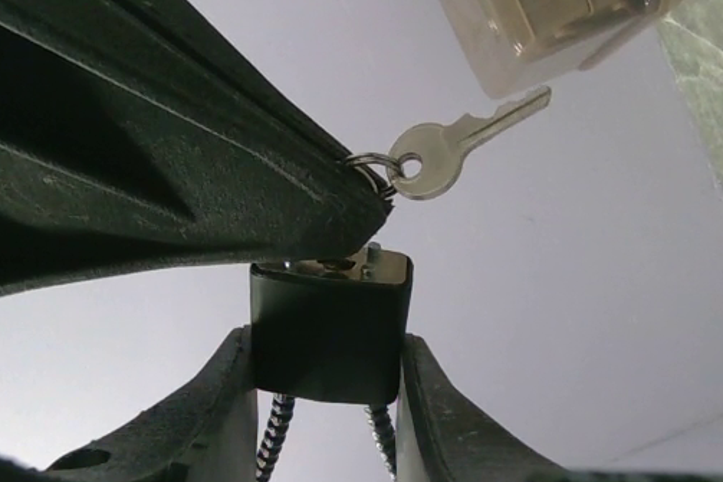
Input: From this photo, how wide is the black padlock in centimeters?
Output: approx. 3.2 cm
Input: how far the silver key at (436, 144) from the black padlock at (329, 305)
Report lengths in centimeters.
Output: approx. 3.8 cm
